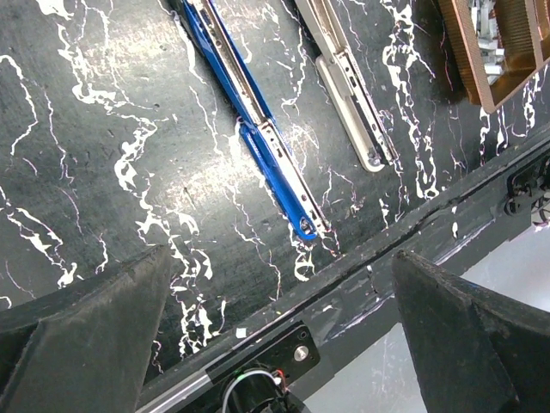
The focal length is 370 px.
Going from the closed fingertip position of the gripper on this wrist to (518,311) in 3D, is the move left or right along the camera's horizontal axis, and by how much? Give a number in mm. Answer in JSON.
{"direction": "right", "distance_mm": 53}

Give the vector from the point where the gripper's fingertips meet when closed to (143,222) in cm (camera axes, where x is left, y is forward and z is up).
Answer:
(12.5, 20.2, 0.4)

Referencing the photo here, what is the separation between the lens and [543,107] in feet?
1.94

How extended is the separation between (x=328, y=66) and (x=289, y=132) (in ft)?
0.26

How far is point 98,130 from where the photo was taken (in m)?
0.32

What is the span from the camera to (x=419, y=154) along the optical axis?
1.607 ft

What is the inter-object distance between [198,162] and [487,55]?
41.9 centimetres

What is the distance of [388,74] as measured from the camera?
440mm

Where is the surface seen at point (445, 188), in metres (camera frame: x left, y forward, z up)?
(-0.246, 0.528, 0.025)

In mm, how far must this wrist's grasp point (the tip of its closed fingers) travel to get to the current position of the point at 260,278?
280

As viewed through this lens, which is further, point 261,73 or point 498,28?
point 498,28

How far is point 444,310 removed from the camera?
0.10 m

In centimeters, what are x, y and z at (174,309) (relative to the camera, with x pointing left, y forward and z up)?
(10.3, 38.4, -10.6)

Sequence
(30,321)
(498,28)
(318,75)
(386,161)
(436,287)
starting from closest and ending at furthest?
(30,321)
(436,287)
(318,75)
(386,161)
(498,28)

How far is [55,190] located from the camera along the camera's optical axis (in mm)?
315

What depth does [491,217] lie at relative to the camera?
590 mm

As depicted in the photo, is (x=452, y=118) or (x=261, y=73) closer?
(x=261, y=73)

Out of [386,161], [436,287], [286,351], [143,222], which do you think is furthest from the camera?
[286,351]

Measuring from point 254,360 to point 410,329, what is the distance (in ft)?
1.16

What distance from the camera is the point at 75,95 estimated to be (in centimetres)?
30.6

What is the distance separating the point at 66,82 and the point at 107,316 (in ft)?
0.89

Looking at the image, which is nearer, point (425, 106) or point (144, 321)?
point (144, 321)

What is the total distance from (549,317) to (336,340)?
0.44 m

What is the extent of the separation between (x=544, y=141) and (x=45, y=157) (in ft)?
2.35

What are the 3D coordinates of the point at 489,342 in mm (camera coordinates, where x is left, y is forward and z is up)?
(-46, 78, -29)

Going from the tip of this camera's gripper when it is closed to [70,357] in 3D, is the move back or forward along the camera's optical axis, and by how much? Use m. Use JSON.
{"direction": "back", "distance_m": 0.068}

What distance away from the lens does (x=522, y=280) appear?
673 millimetres
